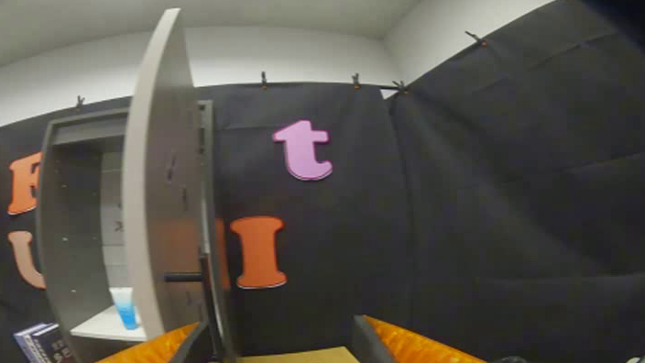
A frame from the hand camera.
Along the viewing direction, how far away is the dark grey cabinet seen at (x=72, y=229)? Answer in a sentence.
The camera's distance to the dark grey cabinet seen at (x=72, y=229) comes out to 0.541 m.
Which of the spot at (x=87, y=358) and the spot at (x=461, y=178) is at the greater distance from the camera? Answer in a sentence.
Comparing how far the spot at (x=87, y=358) and the spot at (x=461, y=178) are from the camera, the farther is the spot at (x=461, y=178).
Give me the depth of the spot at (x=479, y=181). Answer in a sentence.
The spot at (x=479, y=181) lies at roughly 0.944 m from the camera.
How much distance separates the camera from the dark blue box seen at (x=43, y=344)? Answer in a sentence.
The dark blue box seen at (x=43, y=344) has a depth from the camera of 0.423 m.
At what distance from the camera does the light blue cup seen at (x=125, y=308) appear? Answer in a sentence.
From the lens, the light blue cup seen at (x=125, y=308) is about 0.492 m away.
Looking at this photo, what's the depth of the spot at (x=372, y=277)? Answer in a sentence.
Along the camera's viewing axis, the spot at (x=372, y=277) is 1.068 m out.
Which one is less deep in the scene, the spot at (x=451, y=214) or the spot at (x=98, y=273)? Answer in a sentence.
Between the spot at (x=451, y=214) and the spot at (x=98, y=273), the one more in the foreground is the spot at (x=98, y=273).
